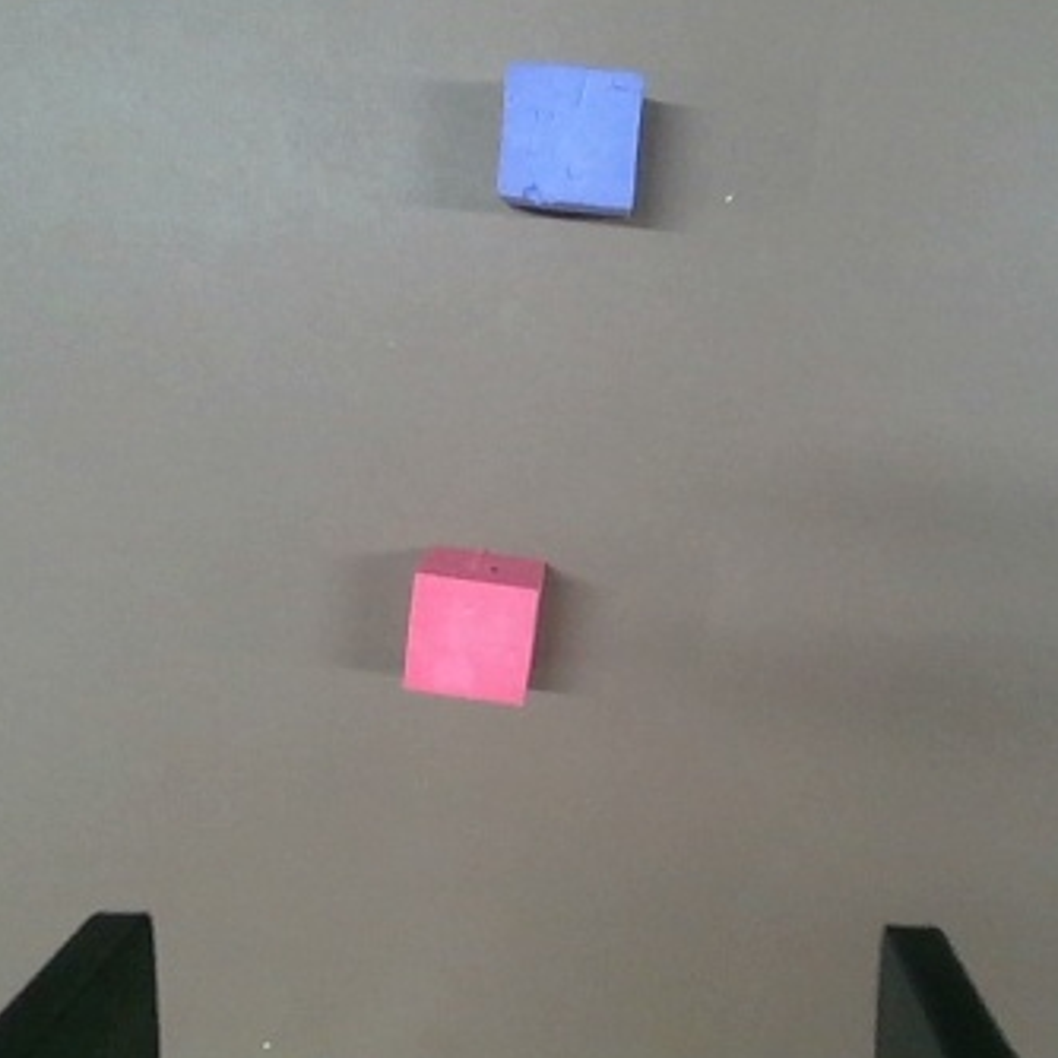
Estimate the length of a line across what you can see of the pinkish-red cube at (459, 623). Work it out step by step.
Real size: about 6.5 cm
Edge pixels: (406, 616), (541, 635)
Size in pixels = sqrt((541 - 406)^2 + (635 - 616)^2) = 136 px
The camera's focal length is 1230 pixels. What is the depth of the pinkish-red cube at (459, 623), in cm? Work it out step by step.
Distance = focal length * real size / size in pixels = 1230 * 6.5 / 136 = 58.8 cm
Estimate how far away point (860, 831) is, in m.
0.673
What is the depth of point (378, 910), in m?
0.683
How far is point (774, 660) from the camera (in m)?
0.656
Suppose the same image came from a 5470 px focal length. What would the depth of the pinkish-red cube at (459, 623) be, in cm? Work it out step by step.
Distance = focal length * real size / size in pixels = 5470 * 6.5 / 136 = 261.4 cm
